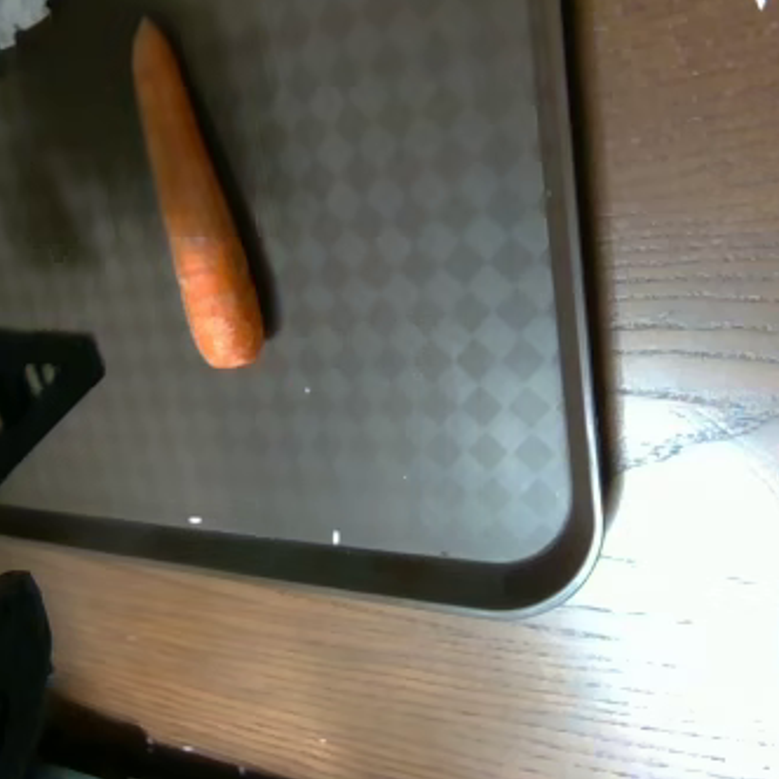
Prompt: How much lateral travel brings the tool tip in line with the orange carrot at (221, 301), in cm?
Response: 7.0 cm to the left

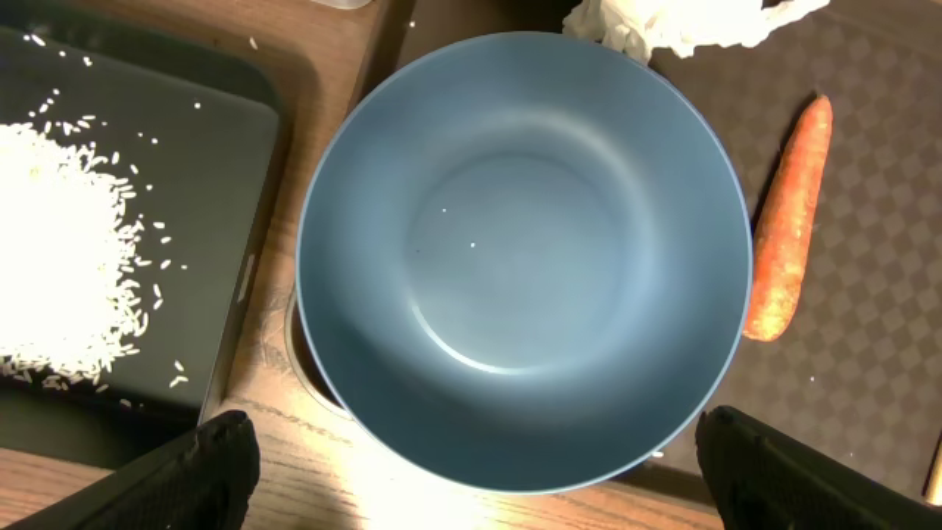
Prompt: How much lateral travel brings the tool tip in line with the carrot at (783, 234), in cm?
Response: 15.9 cm to the right

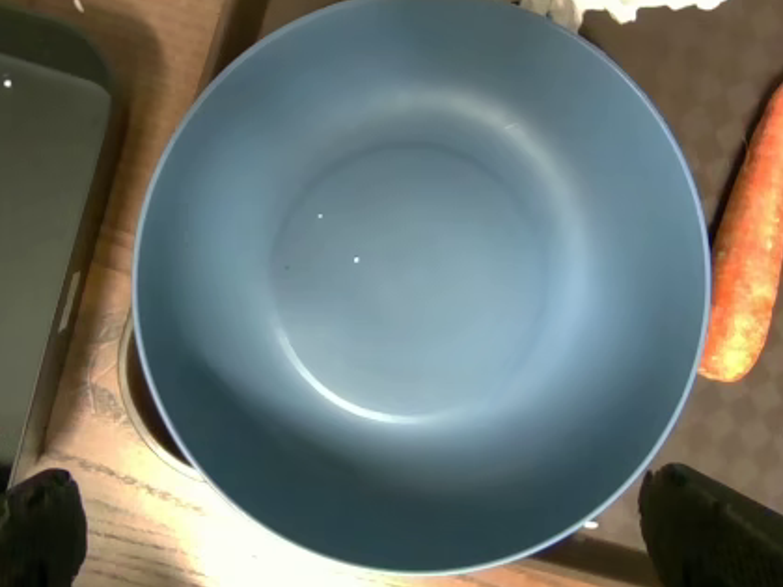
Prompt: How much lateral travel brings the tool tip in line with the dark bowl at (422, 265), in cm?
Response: 2.7 cm to the right

